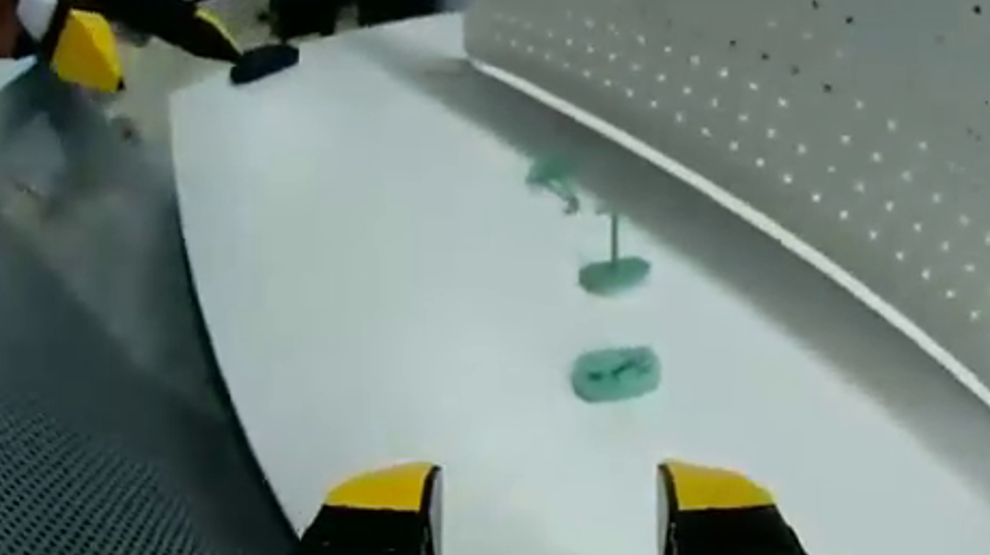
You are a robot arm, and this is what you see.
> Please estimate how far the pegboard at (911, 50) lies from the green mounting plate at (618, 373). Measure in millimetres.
Around 267 mm.
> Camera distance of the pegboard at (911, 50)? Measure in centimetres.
Depth: 19 cm.
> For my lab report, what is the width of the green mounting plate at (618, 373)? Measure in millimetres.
Looks like 27 mm.
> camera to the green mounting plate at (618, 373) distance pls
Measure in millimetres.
I'd estimate 218 mm.
